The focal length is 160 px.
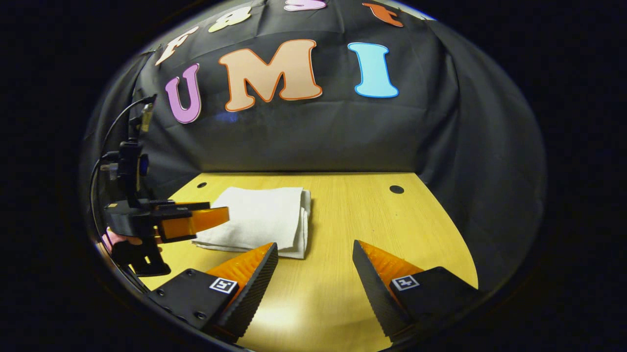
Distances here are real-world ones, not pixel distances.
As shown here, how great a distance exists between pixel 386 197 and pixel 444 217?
22.5 centimetres

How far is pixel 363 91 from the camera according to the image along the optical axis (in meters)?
0.449

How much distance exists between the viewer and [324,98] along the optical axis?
1.562 ft

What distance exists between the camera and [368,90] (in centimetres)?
44.4

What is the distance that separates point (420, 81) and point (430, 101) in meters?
0.104

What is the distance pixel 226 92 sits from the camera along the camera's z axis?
0.445 metres

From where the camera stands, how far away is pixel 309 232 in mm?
389

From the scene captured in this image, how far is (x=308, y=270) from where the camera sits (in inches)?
11.16

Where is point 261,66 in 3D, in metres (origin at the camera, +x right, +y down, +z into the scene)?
(-0.185, -0.460, 0.391)

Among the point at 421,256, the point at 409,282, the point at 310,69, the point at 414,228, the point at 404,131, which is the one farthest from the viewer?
the point at 404,131

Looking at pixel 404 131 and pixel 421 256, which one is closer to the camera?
pixel 421 256

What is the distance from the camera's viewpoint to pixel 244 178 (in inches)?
26.37

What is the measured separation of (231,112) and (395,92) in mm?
627

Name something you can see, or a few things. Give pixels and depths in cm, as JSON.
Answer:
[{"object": "tabletop", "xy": [353, 220], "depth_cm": 41.6}]

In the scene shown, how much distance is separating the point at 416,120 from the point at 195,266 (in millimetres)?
902

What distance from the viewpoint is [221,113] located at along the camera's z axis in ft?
1.637

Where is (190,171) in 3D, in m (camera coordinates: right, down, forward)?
(-0.682, -0.057, 0.675)

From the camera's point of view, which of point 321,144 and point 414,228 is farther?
point 321,144
